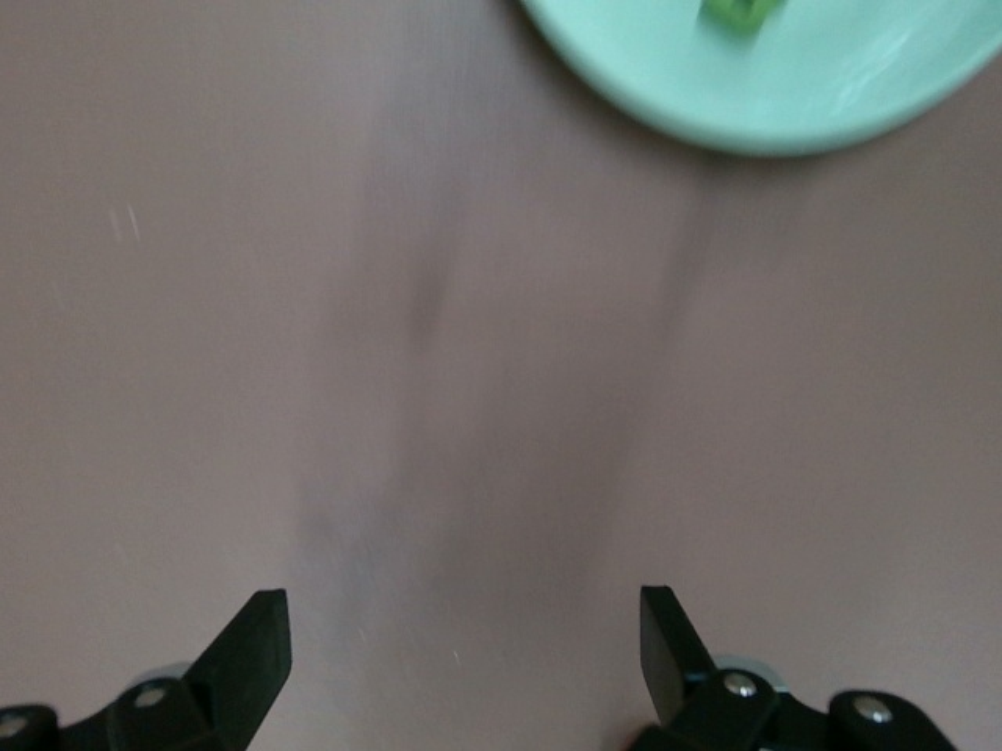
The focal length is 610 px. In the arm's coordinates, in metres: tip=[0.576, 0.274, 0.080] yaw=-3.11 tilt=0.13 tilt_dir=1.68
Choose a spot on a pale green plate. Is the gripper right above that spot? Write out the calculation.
Pale green plate: pixel (836, 71)
Spot straight below the gripper: (473, 473)
Gap right in the picture: about 0.128 m
Gap up in the picture: about 0.148 m
Picture right, in the arm's axes = (cos(yaw), sin(yaw)) = (cos(-3.11), sin(-3.11)) = (-1.000, -0.032)
Picture up, in the arm's axes = (-sin(yaw), cos(yaw)) = (0.032, -1.000)
Move = gap right * picture right + gap up * picture up = 0.128 * (-1.000, -0.032) + 0.148 * (0.032, -1.000) = (-0.123, -0.152) m
Goal = tip + move = (0.576, 0.274) + (-0.123, -0.152) = (0.453, 0.122) m
Length of the move = sqrt((-0.123)^2 + (-0.152)^2) = 0.196 m
Lined up (within 0.02 m)? 0.196 >= 0.02, so no
